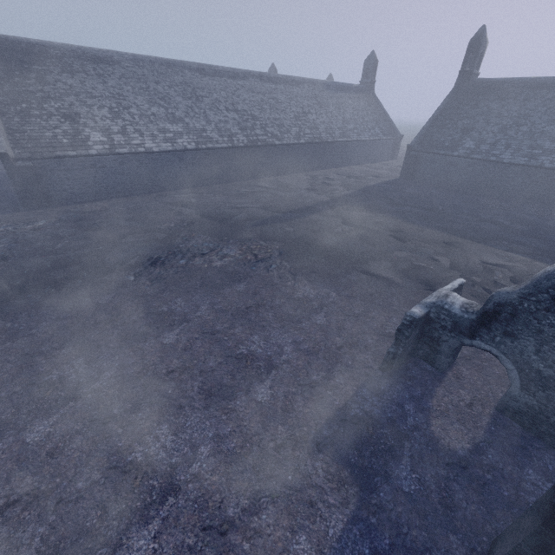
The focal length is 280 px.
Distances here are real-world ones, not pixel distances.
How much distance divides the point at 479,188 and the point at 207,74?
88.7 ft

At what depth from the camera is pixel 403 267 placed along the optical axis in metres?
12.5

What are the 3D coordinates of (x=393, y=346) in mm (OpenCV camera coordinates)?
(3031, 1805, 7266)

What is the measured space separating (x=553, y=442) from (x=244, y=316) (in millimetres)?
7976

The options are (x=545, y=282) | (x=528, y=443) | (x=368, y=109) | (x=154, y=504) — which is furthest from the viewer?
(x=368, y=109)

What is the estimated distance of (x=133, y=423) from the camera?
19.6ft

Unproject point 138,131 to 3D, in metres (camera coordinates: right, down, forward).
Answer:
(-10.06, -10.56, 20.06)

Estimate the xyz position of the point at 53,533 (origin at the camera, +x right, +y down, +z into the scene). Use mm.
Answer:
(-3572, 4083, 4422)

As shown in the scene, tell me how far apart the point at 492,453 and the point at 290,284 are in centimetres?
738

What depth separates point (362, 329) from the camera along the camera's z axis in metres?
8.84

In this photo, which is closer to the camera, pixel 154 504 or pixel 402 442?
pixel 154 504

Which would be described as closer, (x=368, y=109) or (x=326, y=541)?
(x=326, y=541)

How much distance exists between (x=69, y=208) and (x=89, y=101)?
795 centimetres

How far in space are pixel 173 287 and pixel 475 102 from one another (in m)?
32.7

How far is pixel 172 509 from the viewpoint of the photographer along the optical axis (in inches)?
187

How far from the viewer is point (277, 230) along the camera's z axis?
1573 centimetres

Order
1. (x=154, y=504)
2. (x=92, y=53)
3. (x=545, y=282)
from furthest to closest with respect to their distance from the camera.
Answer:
(x=92, y=53) → (x=545, y=282) → (x=154, y=504)

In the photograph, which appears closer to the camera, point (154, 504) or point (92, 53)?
point (154, 504)

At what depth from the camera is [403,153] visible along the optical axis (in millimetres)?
47688

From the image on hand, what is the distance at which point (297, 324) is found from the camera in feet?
29.3

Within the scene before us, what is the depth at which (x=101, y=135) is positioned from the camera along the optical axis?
18609 millimetres

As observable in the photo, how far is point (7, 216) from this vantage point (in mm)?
15859

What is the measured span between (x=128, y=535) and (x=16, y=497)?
2.20 m
